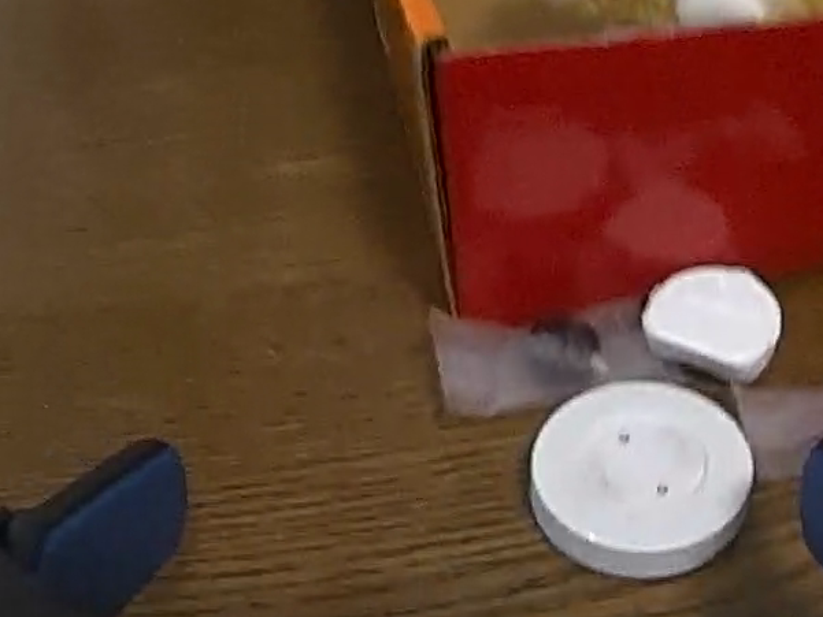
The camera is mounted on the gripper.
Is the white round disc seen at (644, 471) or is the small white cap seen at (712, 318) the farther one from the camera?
the small white cap

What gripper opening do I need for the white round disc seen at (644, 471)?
4.1 centimeters

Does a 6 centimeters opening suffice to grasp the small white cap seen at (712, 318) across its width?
yes

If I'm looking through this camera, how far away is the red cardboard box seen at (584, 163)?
20.1 centimeters

